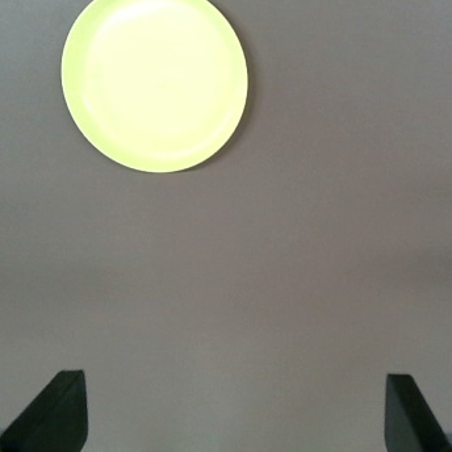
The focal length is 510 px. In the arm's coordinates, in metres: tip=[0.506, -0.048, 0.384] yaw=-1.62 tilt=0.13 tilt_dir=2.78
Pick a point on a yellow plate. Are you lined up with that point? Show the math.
Yellow plate: at (154, 61)
Going straight down, the gripper lands at: (275, 171)
Error right in the picture ≈ -0.121 m
Error up in the picture ≈ 0.114 m
Picture right, in the arm's axes = (cos(yaw), sin(yaw)) = (cos(-1.62), sin(-1.62)) = (-0.049, -0.999)
Picture up, in the arm's axes = (-sin(yaw), cos(yaw)) = (0.999, -0.049)
Move = error right · picture right + error up · picture up = -0.121 · (-0.049, -0.999) + 0.114 · (0.999, -0.049) = (0.120, 0.115) m
New position = tip + move = (0.506, -0.048) + (0.120, 0.115) = (0.626, 0.067) m
Length of the move = √(0.120² + 0.115²) = 0.166 m
Lined up (within 0.02 m)? 0.166 ≥ 0.02, so no
